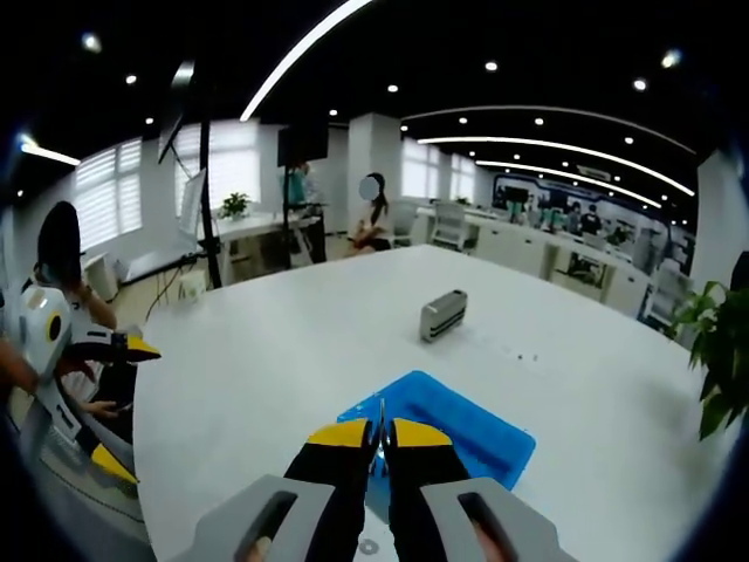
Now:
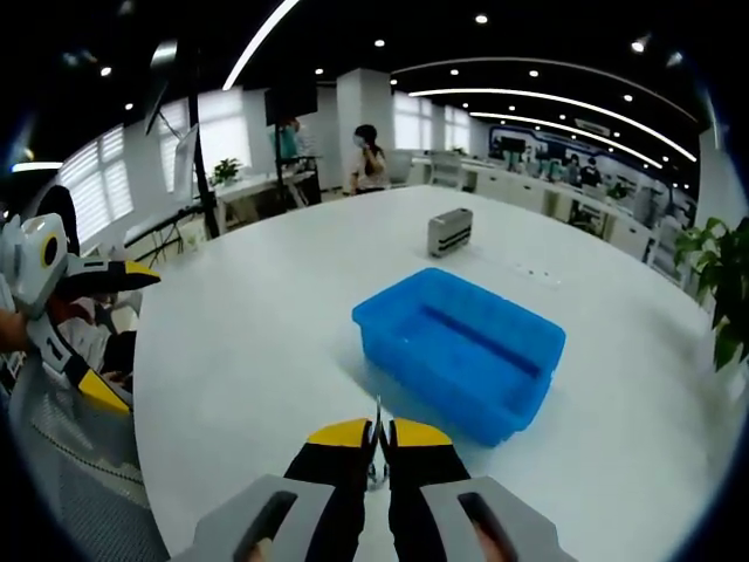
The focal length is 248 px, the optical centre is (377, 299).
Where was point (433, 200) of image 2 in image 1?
[432, 264]
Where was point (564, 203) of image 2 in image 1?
[564, 255]
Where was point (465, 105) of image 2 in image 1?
[471, 154]
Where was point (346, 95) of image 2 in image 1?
[358, 139]
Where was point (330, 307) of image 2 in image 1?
[321, 395]
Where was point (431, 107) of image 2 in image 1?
[438, 154]
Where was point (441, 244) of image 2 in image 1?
[433, 331]
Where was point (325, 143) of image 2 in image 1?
[334, 186]
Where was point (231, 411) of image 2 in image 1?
[229, 485]
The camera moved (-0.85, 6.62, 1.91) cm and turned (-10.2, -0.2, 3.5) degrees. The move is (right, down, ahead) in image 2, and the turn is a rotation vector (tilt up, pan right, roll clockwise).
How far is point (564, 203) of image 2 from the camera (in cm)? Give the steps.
Match in image 1: (564, 255)
Lens distortion: too large to triangulate
Depth ≈ 317.6 cm
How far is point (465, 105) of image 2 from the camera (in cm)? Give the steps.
Match in image 1: (471, 154)
Lens distortion: too large to triangulate
Depth ≈ 462.8 cm
